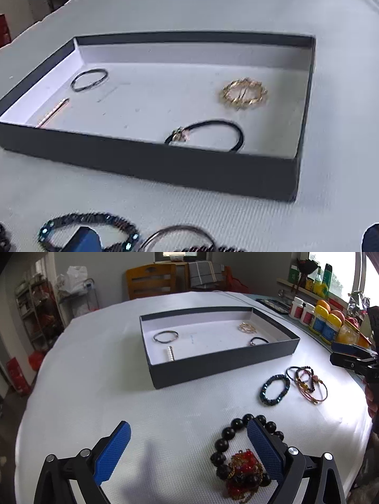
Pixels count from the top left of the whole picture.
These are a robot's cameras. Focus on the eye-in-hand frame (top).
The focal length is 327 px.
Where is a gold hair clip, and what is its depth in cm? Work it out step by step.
Location: (244, 93)
Edge pixels: (220, 99), (264, 87)
Size in pixels = sqrt((264 - 220)**2 + (99 - 87)**2) = 46 px
Real size ~ 4.4 cm
Distance from the camera = focal length * real size / size in pixels = 327 * 4.4 / 46 = 31.3 cm
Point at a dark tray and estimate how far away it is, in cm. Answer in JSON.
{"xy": [148, 159], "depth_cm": 21.5}
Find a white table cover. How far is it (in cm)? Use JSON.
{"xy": [365, 207], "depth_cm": 20.0}
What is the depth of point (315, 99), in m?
0.291
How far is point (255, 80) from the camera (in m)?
0.318
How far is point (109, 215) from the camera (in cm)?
20.9
